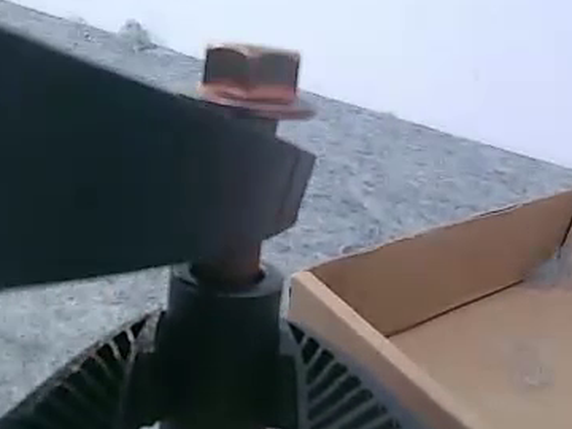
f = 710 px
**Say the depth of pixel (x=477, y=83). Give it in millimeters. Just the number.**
433

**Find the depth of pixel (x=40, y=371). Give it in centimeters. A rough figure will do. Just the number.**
23

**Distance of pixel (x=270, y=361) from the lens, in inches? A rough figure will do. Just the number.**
5

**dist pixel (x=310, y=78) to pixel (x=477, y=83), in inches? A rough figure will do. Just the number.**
4

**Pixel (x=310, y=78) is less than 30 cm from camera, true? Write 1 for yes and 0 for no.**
0

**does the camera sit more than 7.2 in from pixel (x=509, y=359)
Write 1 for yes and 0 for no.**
1

